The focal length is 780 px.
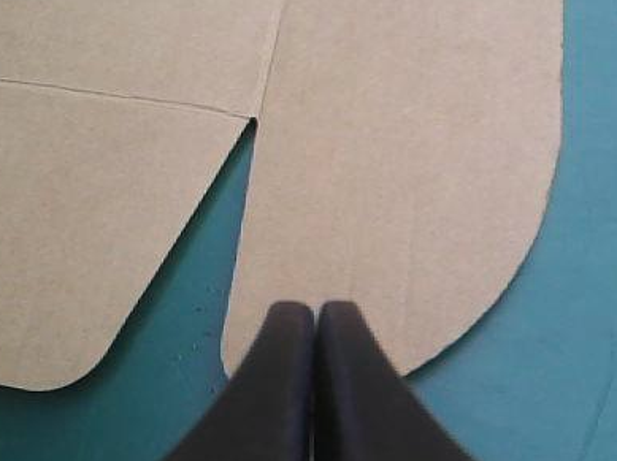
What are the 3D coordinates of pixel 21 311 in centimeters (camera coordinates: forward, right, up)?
(23.3, -8.4, -2.3)

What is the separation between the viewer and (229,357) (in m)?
0.228

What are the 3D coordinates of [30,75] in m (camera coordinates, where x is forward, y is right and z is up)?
(0.258, -0.092, 0.052)

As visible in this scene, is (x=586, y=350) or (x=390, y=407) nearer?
(x=390, y=407)

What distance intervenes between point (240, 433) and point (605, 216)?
185mm

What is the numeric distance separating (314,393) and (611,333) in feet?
0.495

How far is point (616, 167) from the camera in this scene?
24.5 centimetres

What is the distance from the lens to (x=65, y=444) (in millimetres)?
226

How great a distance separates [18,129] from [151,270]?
0.217 ft

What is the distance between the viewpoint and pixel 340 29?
0.862 feet

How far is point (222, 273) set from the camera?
237 mm

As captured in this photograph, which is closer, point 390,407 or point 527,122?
point 390,407

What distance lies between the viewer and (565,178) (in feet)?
0.803

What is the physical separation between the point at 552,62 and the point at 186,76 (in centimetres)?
12.2

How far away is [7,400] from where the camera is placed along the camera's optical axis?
0.761ft

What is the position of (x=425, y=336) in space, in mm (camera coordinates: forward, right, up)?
(227, 33, -30)

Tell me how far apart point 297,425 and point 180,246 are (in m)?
0.158

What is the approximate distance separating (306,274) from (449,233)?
4.5 cm

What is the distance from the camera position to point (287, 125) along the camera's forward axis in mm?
250

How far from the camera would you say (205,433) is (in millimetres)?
84

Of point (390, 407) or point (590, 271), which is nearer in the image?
point (390, 407)
